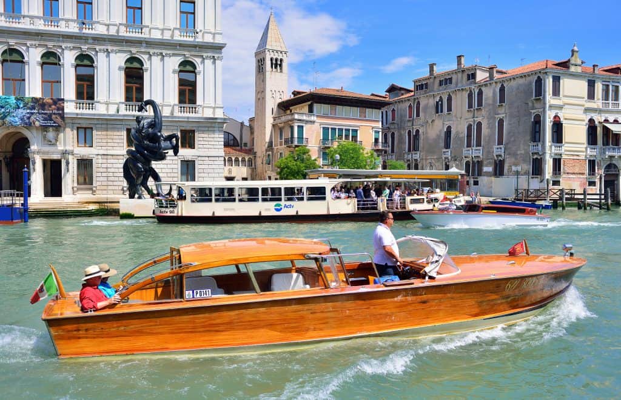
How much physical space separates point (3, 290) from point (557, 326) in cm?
1037

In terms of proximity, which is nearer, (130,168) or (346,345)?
(346,345)

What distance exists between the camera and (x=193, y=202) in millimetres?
25547

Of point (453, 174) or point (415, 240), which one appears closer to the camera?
point (415, 240)

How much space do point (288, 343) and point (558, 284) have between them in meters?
4.79

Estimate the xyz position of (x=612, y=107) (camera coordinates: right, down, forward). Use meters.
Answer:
(25.38, -7.78, 44.94)

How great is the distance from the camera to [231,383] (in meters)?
6.43

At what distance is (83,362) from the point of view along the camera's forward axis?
668cm

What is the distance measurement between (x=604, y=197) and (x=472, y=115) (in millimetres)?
13844

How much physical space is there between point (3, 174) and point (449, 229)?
27587 millimetres

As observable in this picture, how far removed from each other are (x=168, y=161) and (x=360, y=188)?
1269cm

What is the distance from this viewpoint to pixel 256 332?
6930 millimetres

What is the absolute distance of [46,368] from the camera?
22.0 feet

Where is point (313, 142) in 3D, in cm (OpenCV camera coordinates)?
(33, -565, 5216)

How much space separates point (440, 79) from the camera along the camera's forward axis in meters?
52.5

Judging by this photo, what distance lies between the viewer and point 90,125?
3155 cm

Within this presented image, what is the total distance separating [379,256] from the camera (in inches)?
320

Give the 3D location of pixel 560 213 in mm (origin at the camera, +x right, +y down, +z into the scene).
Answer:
(15367, 838, 32812)

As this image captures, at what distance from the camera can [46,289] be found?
6.84 meters

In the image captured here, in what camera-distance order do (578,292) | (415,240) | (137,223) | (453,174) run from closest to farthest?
(415,240)
(578,292)
(137,223)
(453,174)

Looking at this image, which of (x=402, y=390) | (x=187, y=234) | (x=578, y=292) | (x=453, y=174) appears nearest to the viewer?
(x=402, y=390)

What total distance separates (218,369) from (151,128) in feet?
74.3
